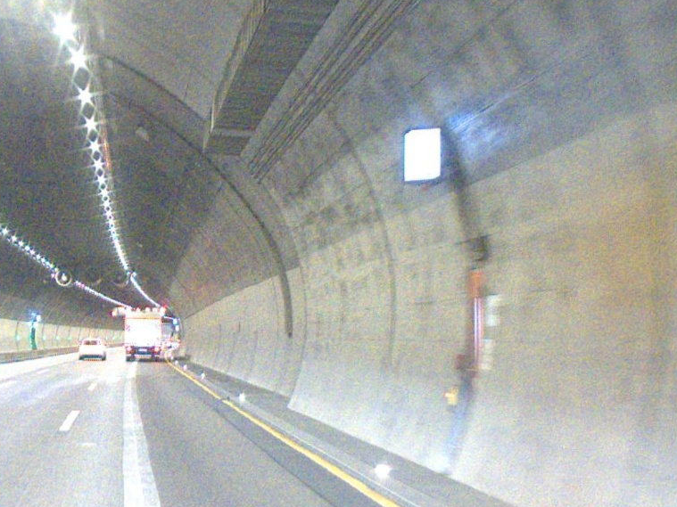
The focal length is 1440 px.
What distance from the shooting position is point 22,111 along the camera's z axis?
4394 cm

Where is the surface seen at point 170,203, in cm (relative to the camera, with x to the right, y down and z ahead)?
(-621, -177, 5326)

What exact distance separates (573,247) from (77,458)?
7688mm

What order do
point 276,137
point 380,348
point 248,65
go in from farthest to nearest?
point 276,137 → point 380,348 → point 248,65

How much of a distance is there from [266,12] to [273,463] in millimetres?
5190

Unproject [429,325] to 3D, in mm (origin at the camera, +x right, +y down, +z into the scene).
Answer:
(1120, 864, 18249)

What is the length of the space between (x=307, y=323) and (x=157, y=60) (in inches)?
242

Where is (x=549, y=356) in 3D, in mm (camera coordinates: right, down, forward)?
(1870, 888, 13142)

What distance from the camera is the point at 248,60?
1968 cm

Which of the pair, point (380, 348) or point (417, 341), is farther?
point (380, 348)

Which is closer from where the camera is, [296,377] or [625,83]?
[625,83]

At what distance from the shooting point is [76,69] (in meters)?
35.1

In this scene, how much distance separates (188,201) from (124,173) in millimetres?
5924

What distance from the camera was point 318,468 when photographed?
1697 cm

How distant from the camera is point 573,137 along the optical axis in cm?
1216

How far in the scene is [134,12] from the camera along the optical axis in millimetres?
24432

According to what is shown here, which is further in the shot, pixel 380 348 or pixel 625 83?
pixel 380 348

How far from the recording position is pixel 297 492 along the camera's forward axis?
1442 centimetres

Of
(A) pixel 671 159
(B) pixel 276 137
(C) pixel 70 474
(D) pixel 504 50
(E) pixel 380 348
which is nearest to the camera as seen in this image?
(A) pixel 671 159

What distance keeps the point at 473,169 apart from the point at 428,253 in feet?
9.79

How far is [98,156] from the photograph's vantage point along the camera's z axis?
51.1 meters

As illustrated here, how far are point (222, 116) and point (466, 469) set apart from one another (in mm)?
10894

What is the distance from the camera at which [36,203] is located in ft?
241
